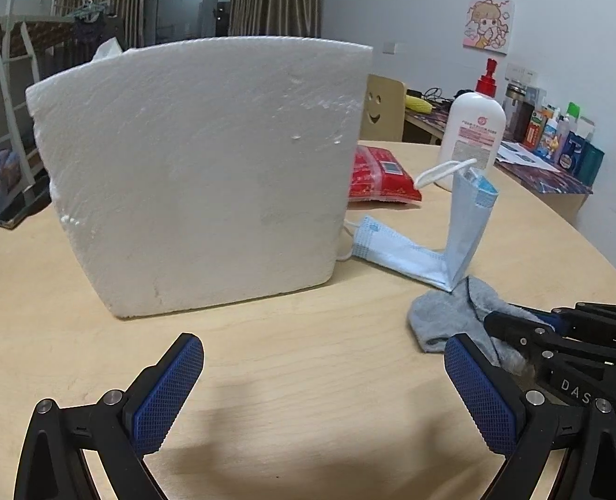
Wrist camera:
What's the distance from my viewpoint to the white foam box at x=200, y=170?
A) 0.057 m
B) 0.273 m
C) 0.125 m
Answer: C) 0.125 m
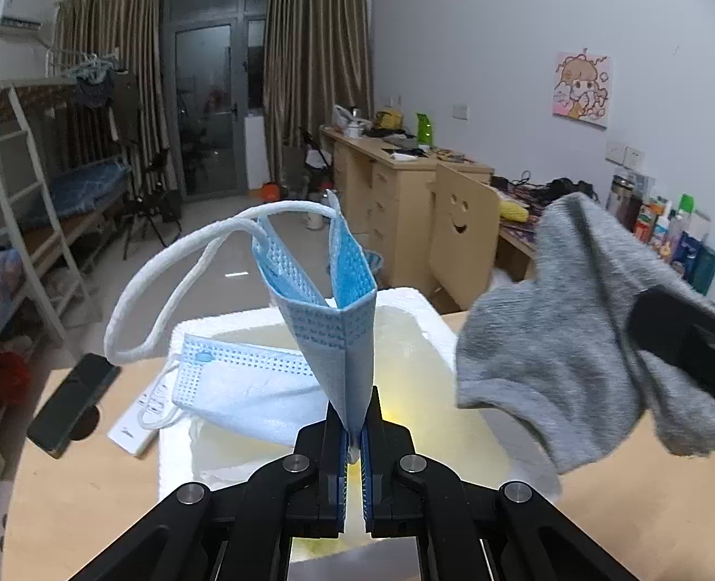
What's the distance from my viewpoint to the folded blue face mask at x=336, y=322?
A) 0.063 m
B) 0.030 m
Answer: A) 0.063 m
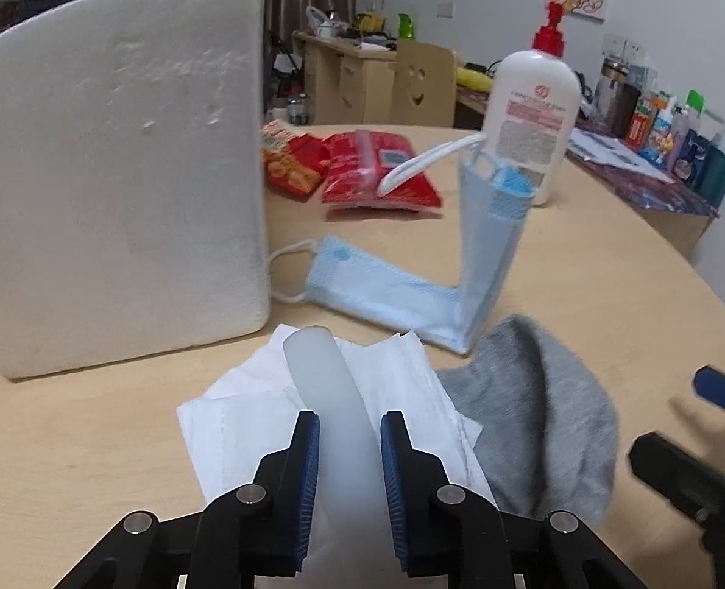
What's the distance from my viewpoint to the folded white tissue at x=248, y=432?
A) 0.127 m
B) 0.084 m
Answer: A) 0.127 m
